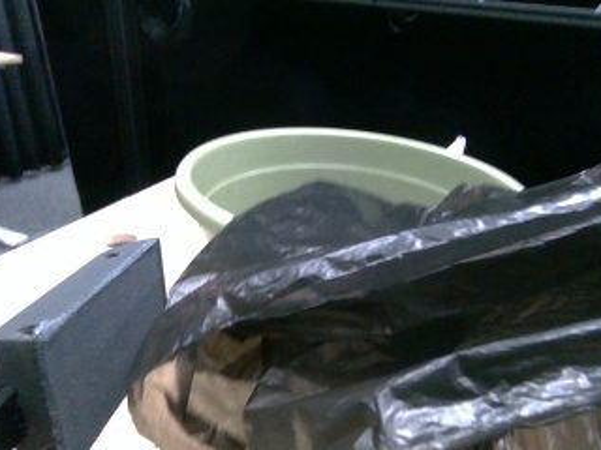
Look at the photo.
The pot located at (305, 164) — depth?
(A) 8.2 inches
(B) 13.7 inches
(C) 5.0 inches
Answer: B
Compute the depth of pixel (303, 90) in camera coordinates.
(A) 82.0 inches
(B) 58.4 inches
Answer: B
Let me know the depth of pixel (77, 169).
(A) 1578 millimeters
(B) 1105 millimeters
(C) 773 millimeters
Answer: A
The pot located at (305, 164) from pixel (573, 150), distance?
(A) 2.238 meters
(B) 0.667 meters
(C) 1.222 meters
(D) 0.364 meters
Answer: C
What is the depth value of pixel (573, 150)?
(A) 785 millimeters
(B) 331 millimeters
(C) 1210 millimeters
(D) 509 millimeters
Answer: C
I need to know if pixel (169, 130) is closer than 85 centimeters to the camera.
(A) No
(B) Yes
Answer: A
